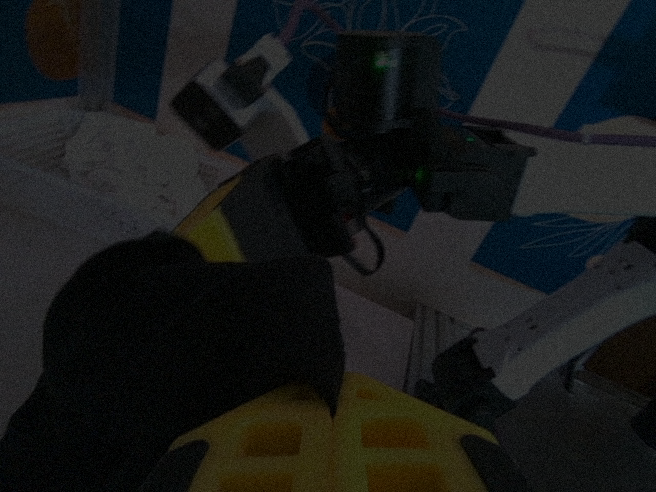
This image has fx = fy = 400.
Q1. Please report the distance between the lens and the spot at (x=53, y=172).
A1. 70.5 centimeters

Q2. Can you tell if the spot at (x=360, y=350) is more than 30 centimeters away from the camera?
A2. Yep

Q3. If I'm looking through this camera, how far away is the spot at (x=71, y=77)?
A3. 71.4 centimeters

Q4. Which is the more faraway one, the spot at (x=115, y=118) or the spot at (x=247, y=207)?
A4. The spot at (x=115, y=118)

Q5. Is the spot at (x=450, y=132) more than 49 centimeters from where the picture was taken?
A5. Nope

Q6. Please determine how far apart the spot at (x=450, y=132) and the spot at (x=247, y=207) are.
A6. 17.4 centimeters

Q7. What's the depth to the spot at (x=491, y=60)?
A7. 59.8 centimeters

